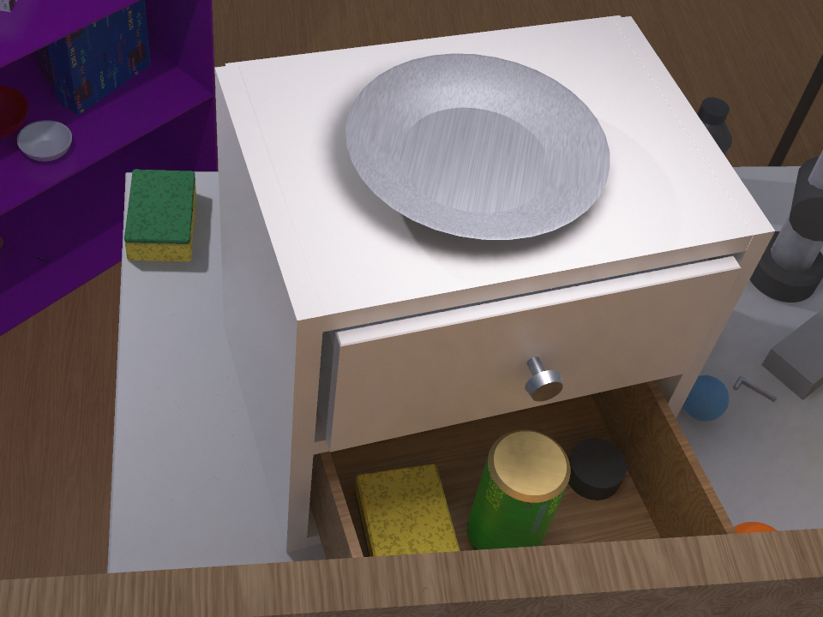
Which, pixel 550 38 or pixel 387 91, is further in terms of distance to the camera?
pixel 550 38

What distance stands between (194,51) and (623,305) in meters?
1.565

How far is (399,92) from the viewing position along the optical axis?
84.8 centimetres

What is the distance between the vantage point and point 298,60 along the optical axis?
88.0 cm

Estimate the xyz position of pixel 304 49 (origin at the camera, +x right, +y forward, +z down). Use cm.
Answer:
(-26.2, 280.1, -63.7)

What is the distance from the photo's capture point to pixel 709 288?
830 mm

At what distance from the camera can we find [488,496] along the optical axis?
2.966ft

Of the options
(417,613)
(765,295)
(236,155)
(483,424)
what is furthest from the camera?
(765,295)

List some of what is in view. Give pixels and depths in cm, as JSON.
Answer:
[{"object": "can", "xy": [518, 491], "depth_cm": 87.6}, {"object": "ball", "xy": [707, 398], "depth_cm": 107.9}]

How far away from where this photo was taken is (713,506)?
90.4 centimetres

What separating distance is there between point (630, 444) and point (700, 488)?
0.117m

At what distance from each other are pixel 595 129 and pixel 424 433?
13.56 inches

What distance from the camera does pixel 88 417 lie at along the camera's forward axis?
82.34 inches

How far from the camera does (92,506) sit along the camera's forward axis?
1982 millimetres

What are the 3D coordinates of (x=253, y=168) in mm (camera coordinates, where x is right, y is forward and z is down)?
(-111, 802, -99)

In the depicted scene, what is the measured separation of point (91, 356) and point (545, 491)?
1.481 m

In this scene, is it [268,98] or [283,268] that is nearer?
[283,268]

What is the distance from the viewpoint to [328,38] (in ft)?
9.308
